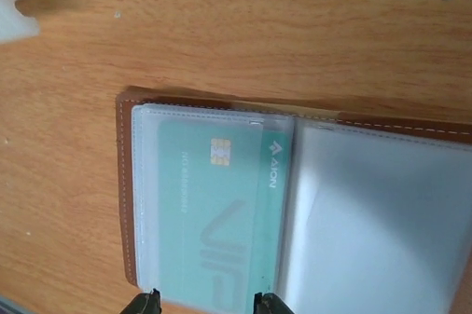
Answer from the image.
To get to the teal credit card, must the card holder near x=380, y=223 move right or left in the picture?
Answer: left
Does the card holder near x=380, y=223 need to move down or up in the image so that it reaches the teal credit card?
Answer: up
